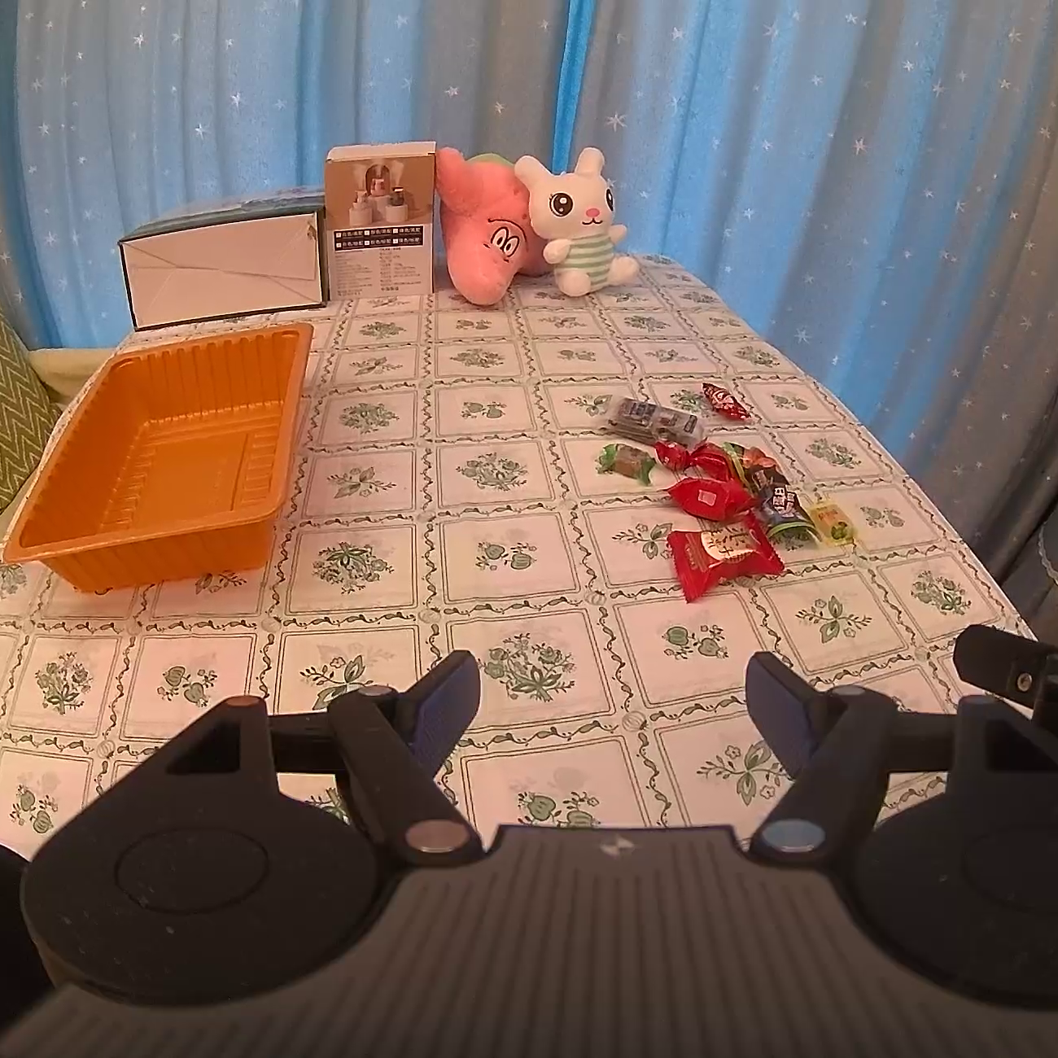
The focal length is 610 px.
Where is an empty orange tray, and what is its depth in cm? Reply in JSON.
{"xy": [156, 456], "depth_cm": 41.2}
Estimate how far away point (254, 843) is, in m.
0.052
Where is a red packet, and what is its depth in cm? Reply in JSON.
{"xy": [723, 558], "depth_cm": 37.7}
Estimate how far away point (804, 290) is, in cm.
100.8
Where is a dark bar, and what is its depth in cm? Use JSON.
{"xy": [653, 417], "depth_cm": 50.1}
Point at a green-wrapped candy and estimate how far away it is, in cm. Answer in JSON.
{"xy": [626, 462], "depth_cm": 46.3}
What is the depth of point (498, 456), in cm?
46.8
